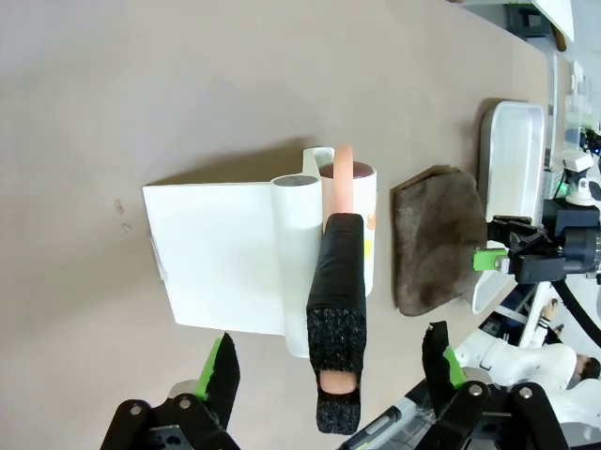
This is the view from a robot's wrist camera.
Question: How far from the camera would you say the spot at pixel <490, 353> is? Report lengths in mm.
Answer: I'd say 749 millimeters.

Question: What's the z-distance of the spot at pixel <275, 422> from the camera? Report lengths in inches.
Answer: I'd say 13.4 inches.

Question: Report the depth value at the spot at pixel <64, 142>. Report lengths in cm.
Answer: 15.9 centimeters or so.

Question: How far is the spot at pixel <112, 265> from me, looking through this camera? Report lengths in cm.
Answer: About 19.6 centimeters from the camera.

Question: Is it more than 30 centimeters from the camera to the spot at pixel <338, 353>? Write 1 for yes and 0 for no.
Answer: 0

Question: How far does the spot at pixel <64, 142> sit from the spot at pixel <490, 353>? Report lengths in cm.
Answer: About 93.8 centimeters, straight-line.

